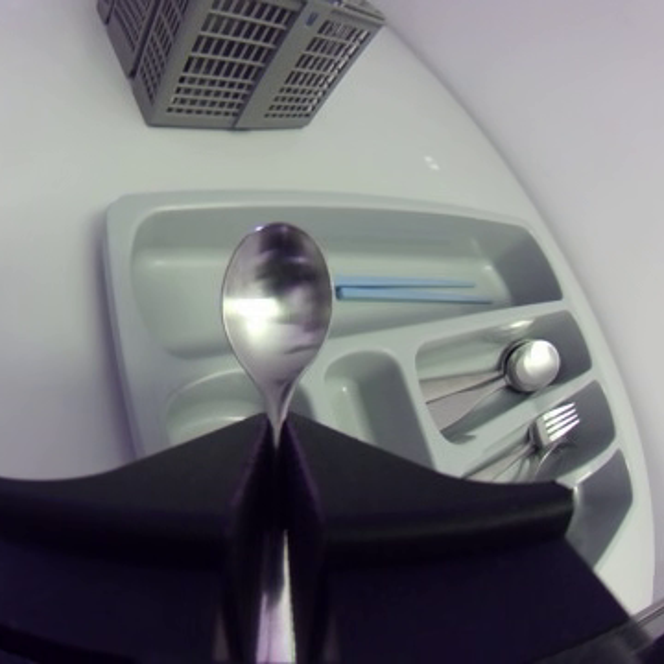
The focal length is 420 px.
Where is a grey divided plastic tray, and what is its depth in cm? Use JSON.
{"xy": [399, 342], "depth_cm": 19.4}
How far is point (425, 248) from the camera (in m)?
0.302
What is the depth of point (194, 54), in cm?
21.1
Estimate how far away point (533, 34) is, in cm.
48.8
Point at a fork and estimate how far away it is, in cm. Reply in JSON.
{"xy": [550, 426], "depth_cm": 27.6}
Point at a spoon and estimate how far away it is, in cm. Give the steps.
Pixel: (275, 288)
Opposite edges: (225, 333), (327, 333)
Apparent span = 327 - 225 = 102 px
Physical span ≈ 2.5 cm
Distance = focal length · physical span / apparent span = 420 · 2.5 / 102 = 10.3 cm
